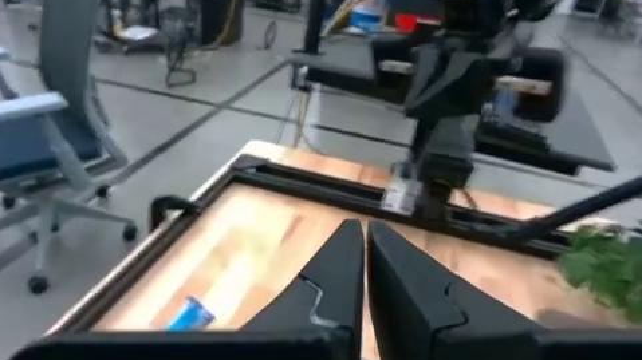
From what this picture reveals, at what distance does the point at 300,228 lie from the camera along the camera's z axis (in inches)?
28.10

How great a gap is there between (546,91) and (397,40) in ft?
0.481

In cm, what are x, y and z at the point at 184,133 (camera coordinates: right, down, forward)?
(-87.6, -30.3, 278.2)

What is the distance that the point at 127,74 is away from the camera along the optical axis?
357.6 centimetres

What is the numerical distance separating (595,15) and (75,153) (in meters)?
6.139

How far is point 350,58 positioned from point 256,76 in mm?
2863

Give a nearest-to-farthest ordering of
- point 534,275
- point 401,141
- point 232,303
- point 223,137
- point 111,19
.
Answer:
1. point 232,303
2. point 534,275
3. point 223,137
4. point 401,141
5. point 111,19

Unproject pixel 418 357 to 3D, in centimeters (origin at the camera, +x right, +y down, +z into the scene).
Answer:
(1.4, 2.6, 6.5)

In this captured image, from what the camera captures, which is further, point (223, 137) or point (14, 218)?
point (223, 137)

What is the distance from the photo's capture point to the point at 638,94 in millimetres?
4200

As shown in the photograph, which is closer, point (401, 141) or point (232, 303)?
point (232, 303)

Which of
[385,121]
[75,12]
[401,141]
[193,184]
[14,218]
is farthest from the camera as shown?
[385,121]

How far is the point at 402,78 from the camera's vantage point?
44.6 centimetres

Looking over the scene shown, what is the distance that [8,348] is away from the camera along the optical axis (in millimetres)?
1409

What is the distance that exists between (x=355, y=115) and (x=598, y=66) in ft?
11.075

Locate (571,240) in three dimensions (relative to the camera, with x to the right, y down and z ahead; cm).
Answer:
(41.4, 9.9, 71.3)

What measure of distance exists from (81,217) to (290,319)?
6.683ft

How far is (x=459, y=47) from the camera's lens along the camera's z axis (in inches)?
15.30

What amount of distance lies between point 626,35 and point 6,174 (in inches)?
252.65

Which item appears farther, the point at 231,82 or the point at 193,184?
the point at 231,82

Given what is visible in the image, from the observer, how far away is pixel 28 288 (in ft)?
5.320

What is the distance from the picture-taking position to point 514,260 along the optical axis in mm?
697

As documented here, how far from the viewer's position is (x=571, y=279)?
58.3cm
